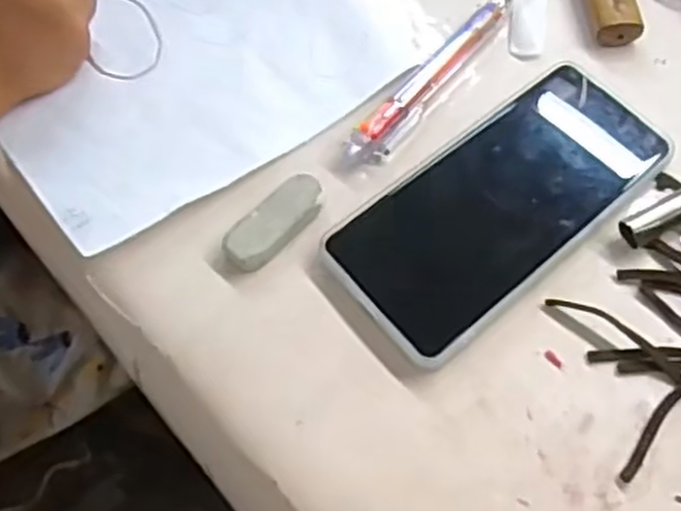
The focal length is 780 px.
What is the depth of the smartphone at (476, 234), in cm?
36.2
